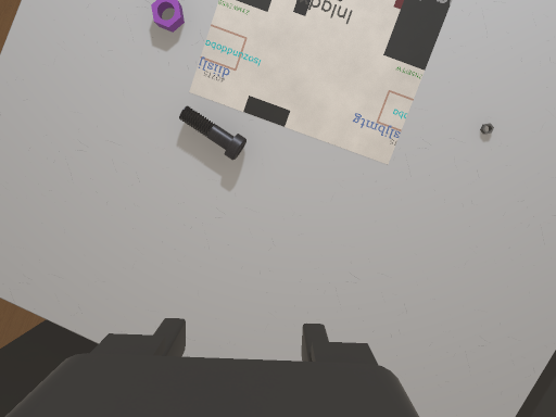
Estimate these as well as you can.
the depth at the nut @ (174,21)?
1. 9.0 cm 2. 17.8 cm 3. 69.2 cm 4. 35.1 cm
4. 35.1 cm

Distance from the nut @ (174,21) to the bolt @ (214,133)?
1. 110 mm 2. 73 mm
1. 110 mm

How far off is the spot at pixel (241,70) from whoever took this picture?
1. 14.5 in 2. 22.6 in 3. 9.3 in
1. 14.5 in

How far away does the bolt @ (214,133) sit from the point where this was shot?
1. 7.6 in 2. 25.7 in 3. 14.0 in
3. 14.0 in

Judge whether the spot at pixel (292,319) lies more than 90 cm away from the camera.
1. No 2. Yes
1. No

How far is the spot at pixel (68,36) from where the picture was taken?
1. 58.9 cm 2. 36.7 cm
2. 36.7 cm

